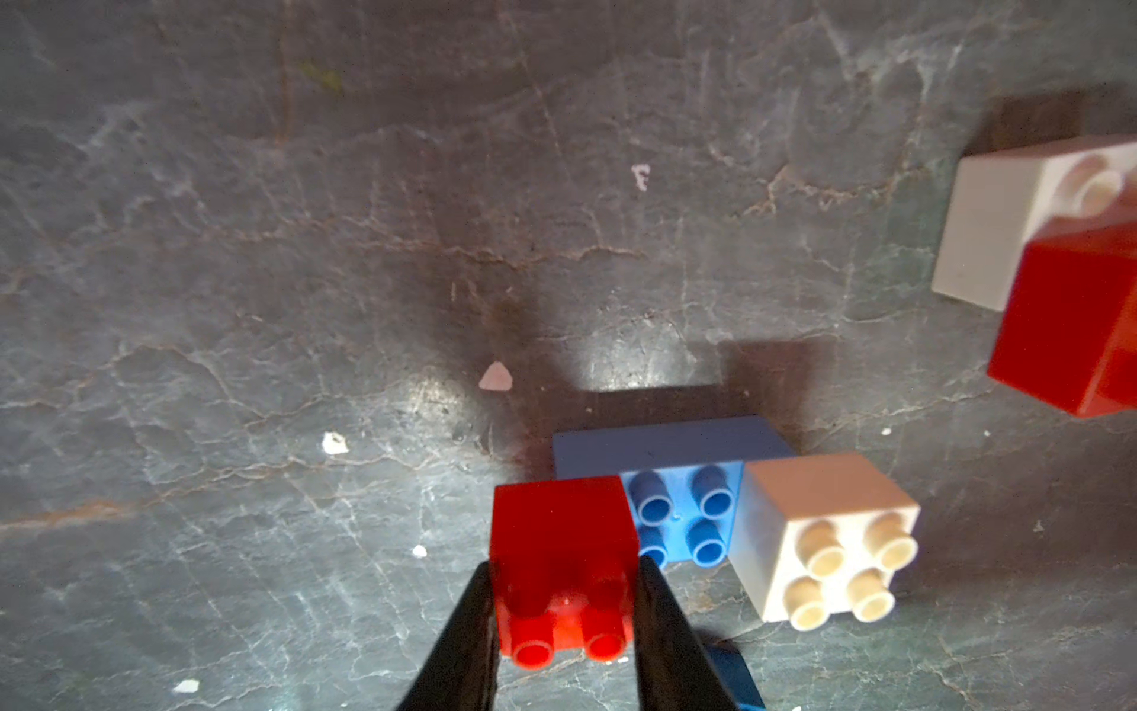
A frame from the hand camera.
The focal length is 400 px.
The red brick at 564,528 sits 9 cm from the camera.
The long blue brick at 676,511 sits 11 cm from the camera.
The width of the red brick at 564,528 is 3 cm.
